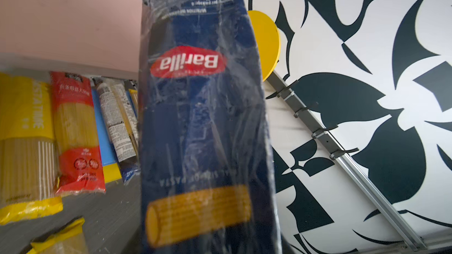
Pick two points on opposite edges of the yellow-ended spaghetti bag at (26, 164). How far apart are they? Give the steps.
Physical size ~ 25.5 cm
Edge pixels: (24, 219), (30, 78)
Size in the image = sqrt((30 - 24)**2 + (219 - 78)**2) = 141 px
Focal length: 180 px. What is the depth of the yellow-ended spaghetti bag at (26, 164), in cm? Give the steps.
Depth = focal length * physical size / size in the image = 180 * 25.5 / 141 = 32.6 cm
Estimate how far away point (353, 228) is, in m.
0.59
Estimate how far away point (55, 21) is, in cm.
19.2
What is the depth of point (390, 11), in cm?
42.9
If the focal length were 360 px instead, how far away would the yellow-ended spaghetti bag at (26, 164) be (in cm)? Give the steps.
Depth = focal length * physical size / size in the image = 360 * 25.5 / 141 = 65.1 cm
